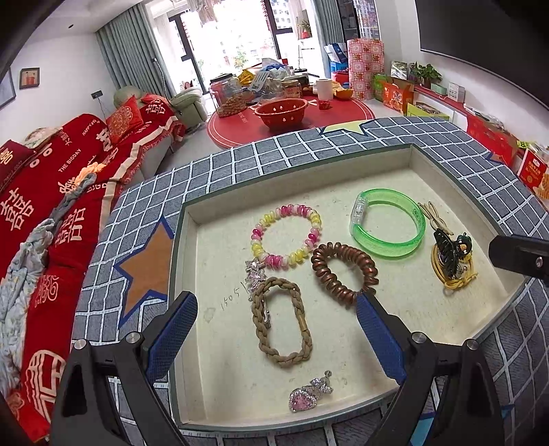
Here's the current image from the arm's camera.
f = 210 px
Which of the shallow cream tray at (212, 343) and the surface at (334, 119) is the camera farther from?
surface at (334, 119)
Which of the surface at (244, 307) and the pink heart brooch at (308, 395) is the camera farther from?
surface at (244, 307)
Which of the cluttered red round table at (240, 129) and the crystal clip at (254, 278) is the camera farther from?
cluttered red round table
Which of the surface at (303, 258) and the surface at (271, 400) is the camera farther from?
surface at (303, 258)
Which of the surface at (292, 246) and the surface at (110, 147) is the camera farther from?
surface at (110, 147)
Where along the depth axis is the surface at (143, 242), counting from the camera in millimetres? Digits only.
243
